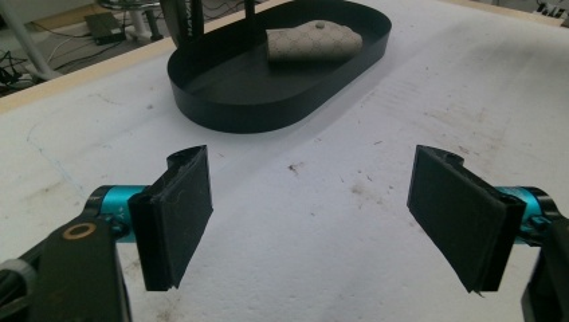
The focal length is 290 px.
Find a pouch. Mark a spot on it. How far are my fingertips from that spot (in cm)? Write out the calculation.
Where the fingertips would meet: pixel (309, 180), depth ≈ 11.4 cm
Pouch: pixel (312, 43), depth ≈ 32.4 cm
Forward = object depth - fingertip depth = 32.4 - 11.4 = 21.0 cm
Right of the fingertips ≈ 2.1 cm
Down from the fingertips ≈ -13.9 cm
Distance = √(forward² + right² + down²) = √(21.0² + 2.1² + (-13.9)²) = 25.3 cm
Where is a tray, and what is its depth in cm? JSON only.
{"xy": [222, 117], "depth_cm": 24.2}
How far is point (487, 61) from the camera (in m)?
0.36
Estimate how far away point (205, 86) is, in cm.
30.4
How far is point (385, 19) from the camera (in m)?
0.38
